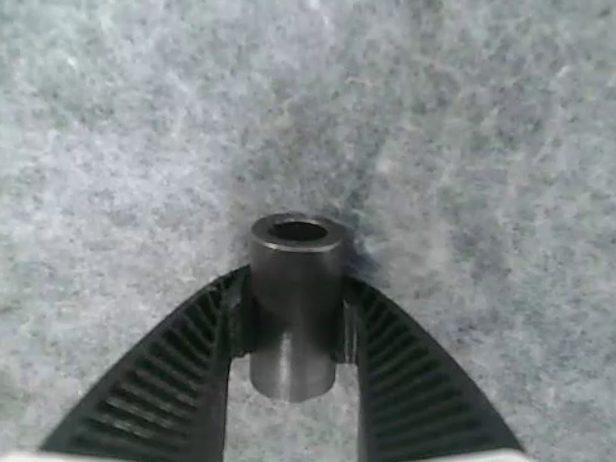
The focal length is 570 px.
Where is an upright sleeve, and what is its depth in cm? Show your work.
Location: (295, 331)
Edges: (300, 213), (300, 402)
Apparent size = 402 - 213 = 189 px
Real size ≈ 3.8 cm
Depth = focal length * real size / apparent size = 570 * 3.8 / 189 = 11.5 cm
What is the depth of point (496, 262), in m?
0.12
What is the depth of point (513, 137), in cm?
11.4
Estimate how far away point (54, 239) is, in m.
0.13
